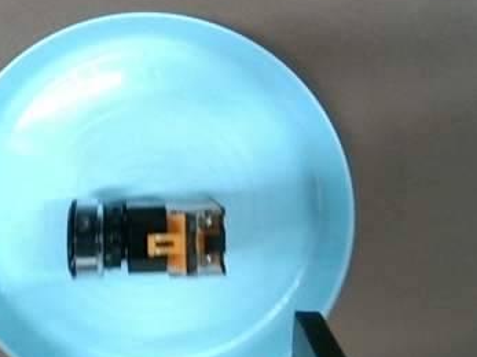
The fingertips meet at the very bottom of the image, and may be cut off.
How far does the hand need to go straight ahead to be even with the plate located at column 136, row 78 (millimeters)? 88 millimeters
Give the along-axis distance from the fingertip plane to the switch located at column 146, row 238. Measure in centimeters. 6.0 centimeters
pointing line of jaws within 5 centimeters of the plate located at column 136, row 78 no
